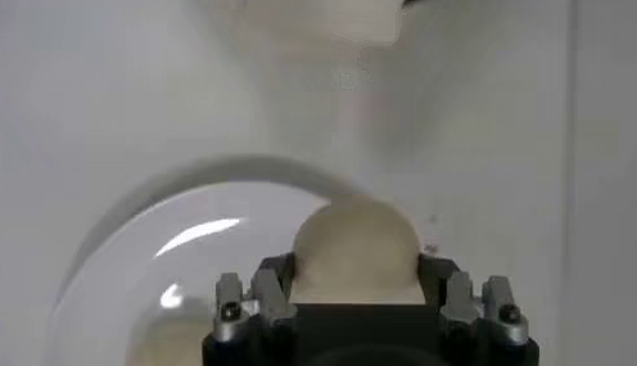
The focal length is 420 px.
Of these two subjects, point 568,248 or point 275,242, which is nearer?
point 275,242

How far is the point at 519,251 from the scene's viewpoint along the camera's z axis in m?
0.477

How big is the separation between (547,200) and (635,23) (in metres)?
0.267

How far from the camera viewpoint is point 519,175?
0.480m

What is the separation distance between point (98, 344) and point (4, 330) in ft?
0.261

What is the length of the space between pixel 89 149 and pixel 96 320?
0.511ft

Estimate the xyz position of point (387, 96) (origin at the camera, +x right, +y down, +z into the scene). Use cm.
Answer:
(7.5, -9.4, 45.4)

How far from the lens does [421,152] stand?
0.460 m

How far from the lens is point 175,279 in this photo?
40.5 cm

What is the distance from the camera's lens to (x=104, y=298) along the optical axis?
0.390 m

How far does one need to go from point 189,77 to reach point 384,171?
8.74 inches

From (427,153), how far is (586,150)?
209 millimetres

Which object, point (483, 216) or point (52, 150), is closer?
point (52, 150)

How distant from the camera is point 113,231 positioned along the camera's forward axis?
40.2 centimetres

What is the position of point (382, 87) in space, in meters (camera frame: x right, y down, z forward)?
(0.070, -0.104, 0.453)

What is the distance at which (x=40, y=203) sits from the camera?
39.2 centimetres

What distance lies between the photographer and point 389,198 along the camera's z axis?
1.481ft

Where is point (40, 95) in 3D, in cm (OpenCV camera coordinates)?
(-25.8, -8.1, 39.5)

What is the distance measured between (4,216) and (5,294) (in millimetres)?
69

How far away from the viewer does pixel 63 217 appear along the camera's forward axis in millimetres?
395
